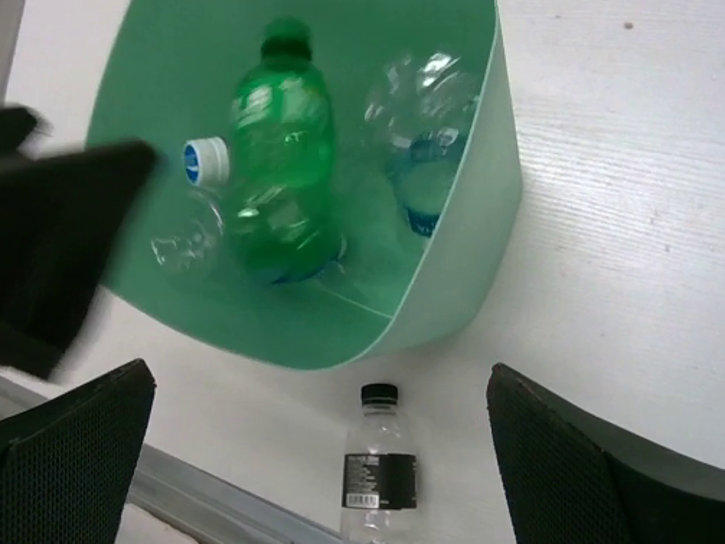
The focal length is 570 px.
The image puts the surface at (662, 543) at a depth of 2.7 in.
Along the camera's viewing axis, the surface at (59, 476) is 3.8 in out.
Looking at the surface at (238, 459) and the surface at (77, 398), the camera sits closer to the surface at (77, 398).
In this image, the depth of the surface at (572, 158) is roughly 18.4 in.
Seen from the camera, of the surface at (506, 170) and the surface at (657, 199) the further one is the surface at (657, 199).
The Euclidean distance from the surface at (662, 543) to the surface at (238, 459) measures 21.0 in.
